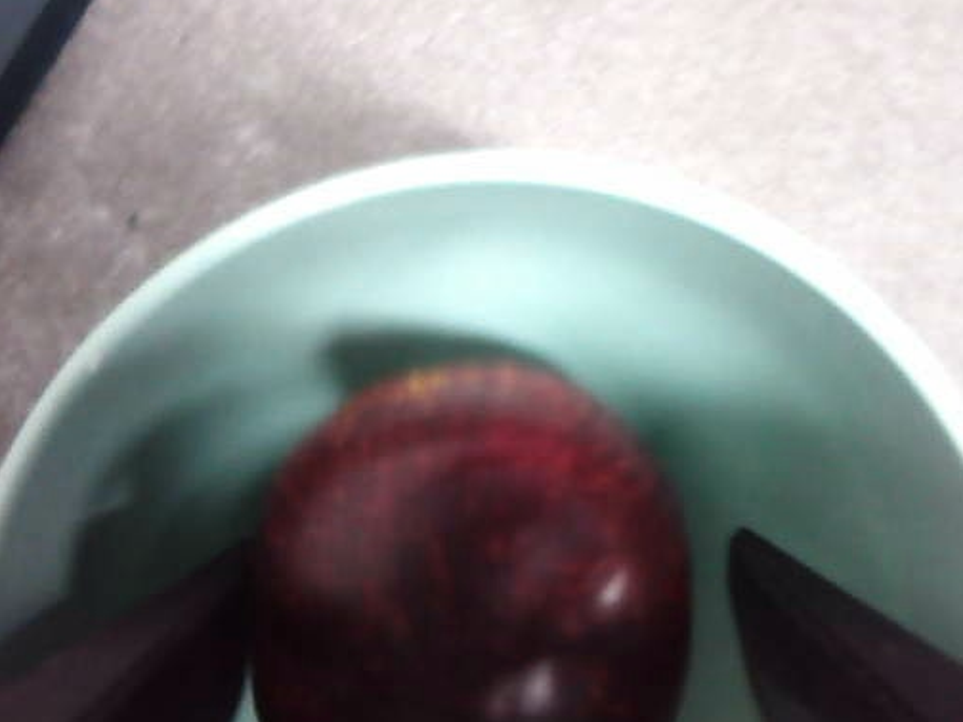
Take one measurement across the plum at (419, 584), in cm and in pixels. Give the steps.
Physical size ≈ 5.2 cm
Endpoints: (256, 584), (688, 584)
Size in pixels = 688 − 256 = 432 px
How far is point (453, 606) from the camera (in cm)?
9.3
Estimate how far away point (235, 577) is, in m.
0.110
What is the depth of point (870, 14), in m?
0.165
